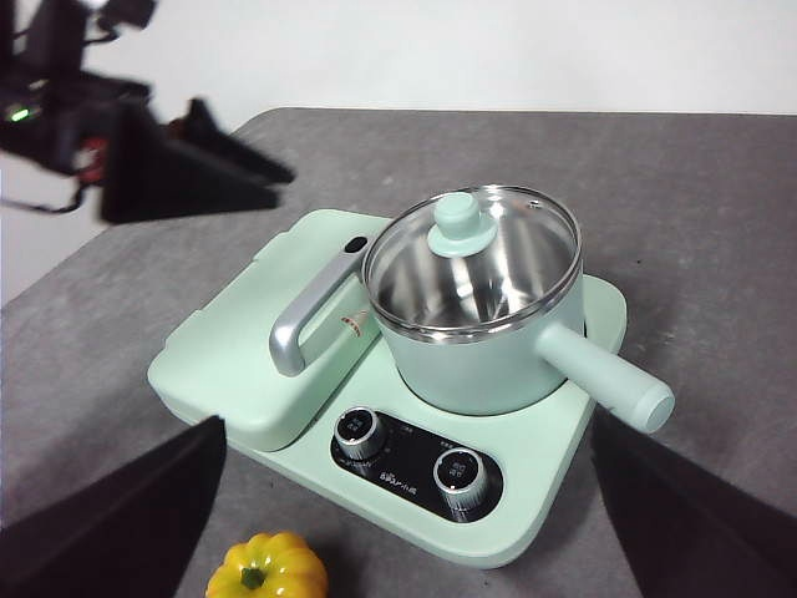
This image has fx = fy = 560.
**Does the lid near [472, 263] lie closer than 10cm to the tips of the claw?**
No.

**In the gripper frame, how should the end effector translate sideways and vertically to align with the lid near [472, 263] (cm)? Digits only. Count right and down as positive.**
[4.4, 4.7]

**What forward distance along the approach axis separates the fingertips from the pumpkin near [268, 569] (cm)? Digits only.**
17.3

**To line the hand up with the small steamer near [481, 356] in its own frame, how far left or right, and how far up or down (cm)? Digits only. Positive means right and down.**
[4.6, 9.2]

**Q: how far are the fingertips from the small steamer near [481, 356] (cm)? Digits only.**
23.7

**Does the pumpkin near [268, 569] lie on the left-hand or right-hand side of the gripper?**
left

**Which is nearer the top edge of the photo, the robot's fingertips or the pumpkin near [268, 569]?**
The robot's fingertips.

